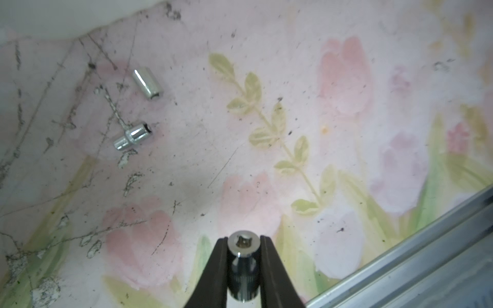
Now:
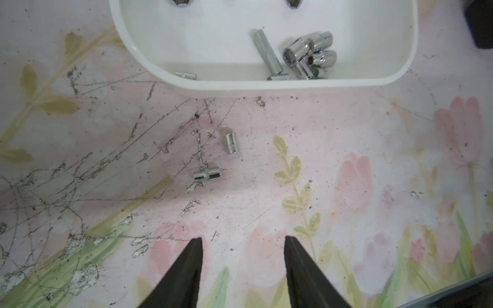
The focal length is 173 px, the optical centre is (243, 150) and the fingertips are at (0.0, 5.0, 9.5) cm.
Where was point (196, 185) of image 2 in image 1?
[128, 155]
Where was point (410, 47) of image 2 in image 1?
out of view
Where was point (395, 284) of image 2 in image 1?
[433, 190]
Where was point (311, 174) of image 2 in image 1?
[279, 89]
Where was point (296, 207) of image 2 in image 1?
[271, 138]
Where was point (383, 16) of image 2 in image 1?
out of view
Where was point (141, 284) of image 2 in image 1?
[111, 281]
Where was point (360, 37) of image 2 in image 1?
out of view
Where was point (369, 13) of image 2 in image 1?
out of view
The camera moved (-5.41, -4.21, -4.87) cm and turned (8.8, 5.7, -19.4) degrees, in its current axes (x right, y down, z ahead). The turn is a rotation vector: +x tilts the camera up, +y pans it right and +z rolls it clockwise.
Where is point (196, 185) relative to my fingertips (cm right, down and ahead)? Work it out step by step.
Match in image 1: (128, 155)
Lens distortion: small
With the camera's turn undone = (128, 155) rotated by (-8.8, -5.7, 19.4) degrees = (103, 138)
Disparity in x = 103 - 196 = -93 px
Pixels from centre = 103 - 243 = -140 px
Depth = (focal length * move right - pixels from centre * move ahead) / disparity = (173 * (-5.41) - (-140) * (-4.87)) / (-93) = (-935.93 - 681.8) / (-93) = -1617.73 / (-93) = 17.4 cm
Right of the camera: about -4.8 cm
Down from the camera: about 3.3 cm
From the fingertips = (right, down, depth) - fingertips = (-4.8, 3.3, 17.4) - (0.0, 5.0, 9.5) = (-4.8, -1.7, 7.9) cm
If I closed now, would that point be between the fingertips? no
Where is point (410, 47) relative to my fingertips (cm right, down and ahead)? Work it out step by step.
Match in image 1: out of view, so can't triangulate
Depth by eye: about 15.4 cm
Right of the camera: about 14.9 cm
Down from the camera: about -8.6 cm
From the fingertips = (right, down, depth) - fingertips = (14.9, -8.6, 15.4) - (0.0, 5.0, 9.5) = (14.9, -13.6, 5.9) cm
If I closed now, would that point be between the fingertips? no
